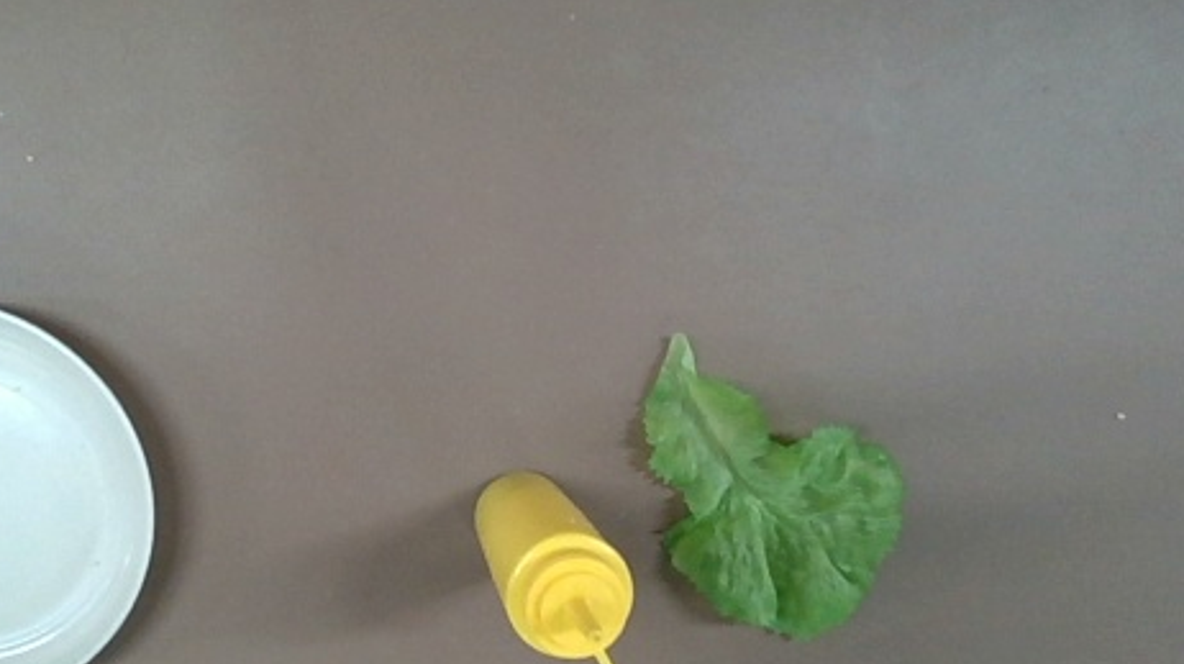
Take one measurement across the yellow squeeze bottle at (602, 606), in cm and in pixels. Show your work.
Actual size ≈ 4.1 cm
Edges: (551, 654), (632, 580)
Size in pixels = √((632 - 551)² + (654 - 580)²) = 110 px
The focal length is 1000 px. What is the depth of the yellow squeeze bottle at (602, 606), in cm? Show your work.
Depth = focal length × actual size / size in pixels = 1000 × 4.1 / 110 = 37.3 cm
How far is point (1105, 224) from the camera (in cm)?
50.3
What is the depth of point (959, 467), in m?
0.515
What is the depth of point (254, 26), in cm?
46.4
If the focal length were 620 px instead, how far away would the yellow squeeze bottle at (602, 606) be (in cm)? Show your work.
Depth = focal length × actual size / size in pixels = 620 × 4.1 / 110 = 23.1 cm
